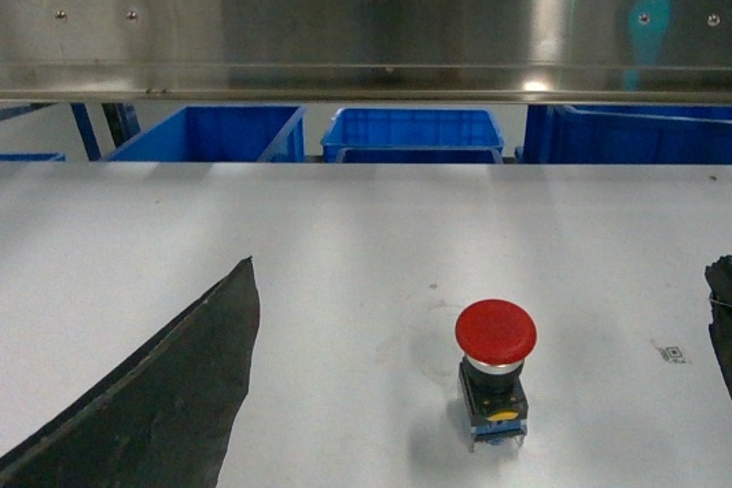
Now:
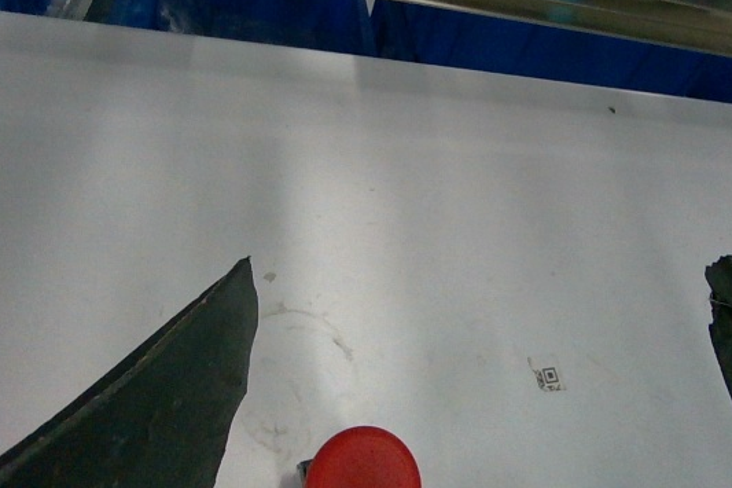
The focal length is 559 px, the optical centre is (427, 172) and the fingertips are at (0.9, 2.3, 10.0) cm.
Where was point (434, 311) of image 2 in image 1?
[563, 308]
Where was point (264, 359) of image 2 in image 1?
[432, 332]
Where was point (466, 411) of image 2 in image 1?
[596, 372]
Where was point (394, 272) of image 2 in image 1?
[528, 284]
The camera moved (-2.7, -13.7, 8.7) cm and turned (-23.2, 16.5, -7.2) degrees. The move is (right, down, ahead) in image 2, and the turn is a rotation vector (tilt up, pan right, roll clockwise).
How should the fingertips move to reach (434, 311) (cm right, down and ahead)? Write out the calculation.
Match in image 1: (563, 308)
Lens distortion: small
Corrected for the turn = (563, 308) rotated by (23.2, -16.5, 7.2) degrees = (394, 82)
Shift in y = 82 − 311 = -229 px
Pixels from centre = 82 − 172 = -90 px
Depth = (focal length × move down − pixels from centre × move ahead) / shift = (559 × (-13.7) − (-90) × 8.7) / (-229) = (-7658.3 − (-783)) / (-229) = -6875.3 / (-229) = 30.0 cm
Right of the camera = (x − centre x) × depth / focal length = (434 − 427) × 30.0 / 559 = 0.4 cm
Down from the camera = (y − centre y) × depth / focal length = (311 − 172) × 30.0 / 559 = 7.5 cm
From the fingertips = (right, down, depth) − fingertips = (0.4, 7.5, 30.0) − (0.9, 2.3, 10.0) = (-0.5, 5.2, 20.0) cm
Would closing now pinch that exact spot? no
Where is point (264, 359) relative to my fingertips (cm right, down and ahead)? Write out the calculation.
Match in image 1: (432, 332)
Lens distortion: small
Corrected for the turn = (432, 332) rotated by (23.2, -16.5, 7.2) degrees = (261, 91)
Shift in y = 91 − 359 = -268 px
Pixels from centre = 91 − 172 = -81 px
Depth = (focal length × move down − pixels from centre × move ahead) / shift = (559 × (-13.7) − (-81) × 8.7) / (-268) = (-7658.3 − (-704.7)) / (-268) = -6953.6 / (-268) = 25.9 cm
Right of the camera = (x − centre x) × depth / focal length = (264 − 427) × 25.9 / 559 = -7.6 cm
Down from the camera = (y − centre y) × depth / focal length = (359 − 172) × 25.9 / 559 = 8.7 cm
From the fingertips = (right, down, depth) − fingertips = (-7.6, 8.7, 25.9) − (0.9, 2.3, 10.0) = (-8.5, 6.4, 15.9) cm
Would closing now pinch that exact spot? no
